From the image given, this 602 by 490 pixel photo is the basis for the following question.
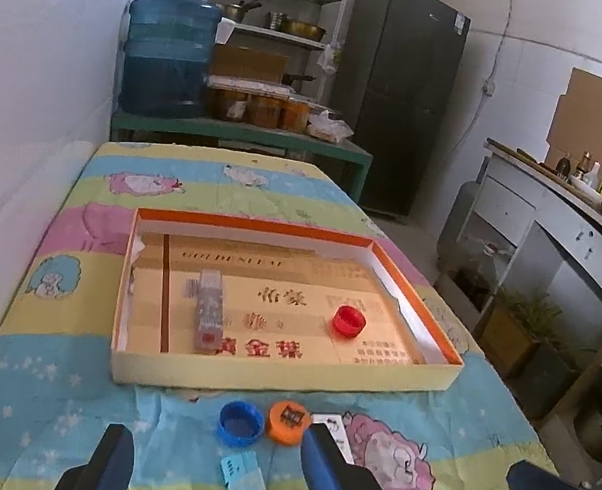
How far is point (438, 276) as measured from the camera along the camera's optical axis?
5.778 ft

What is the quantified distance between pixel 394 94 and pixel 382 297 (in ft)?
6.489

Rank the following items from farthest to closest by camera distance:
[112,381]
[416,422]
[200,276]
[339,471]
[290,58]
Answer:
1. [290,58]
2. [200,276]
3. [416,422]
4. [112,381]
5. [339,471]

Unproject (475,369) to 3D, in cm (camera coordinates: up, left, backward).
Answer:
(-12.4, -20.0, -38.4)

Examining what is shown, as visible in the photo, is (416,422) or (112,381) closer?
(112,381)

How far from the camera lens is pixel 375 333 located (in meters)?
0.373

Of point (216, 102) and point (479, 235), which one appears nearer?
point (216, 102)

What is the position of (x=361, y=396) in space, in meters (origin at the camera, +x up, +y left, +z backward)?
(-0.117, -0.052, -0.290)

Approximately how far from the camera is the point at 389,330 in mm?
386

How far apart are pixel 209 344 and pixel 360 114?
205.7 cm

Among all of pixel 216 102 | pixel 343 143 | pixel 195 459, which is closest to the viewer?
pixel 195 459

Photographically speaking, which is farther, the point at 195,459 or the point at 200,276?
the point at 200,276

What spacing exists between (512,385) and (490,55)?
1924 millimetres

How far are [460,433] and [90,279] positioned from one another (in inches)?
14.42

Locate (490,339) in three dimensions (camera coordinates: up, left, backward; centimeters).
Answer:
(-32.3, -77.4, -138.4)

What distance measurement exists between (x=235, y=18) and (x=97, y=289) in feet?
6.815

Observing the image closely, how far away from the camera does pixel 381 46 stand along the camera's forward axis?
1944mm

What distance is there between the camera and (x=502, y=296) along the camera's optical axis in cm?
137.1

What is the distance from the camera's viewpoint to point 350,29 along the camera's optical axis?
213.6 centimetres

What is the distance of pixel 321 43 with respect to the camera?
2.067 metres

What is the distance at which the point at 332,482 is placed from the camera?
83mm

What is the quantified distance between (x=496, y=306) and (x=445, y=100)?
1399 mm

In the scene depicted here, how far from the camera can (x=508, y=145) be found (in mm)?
1979
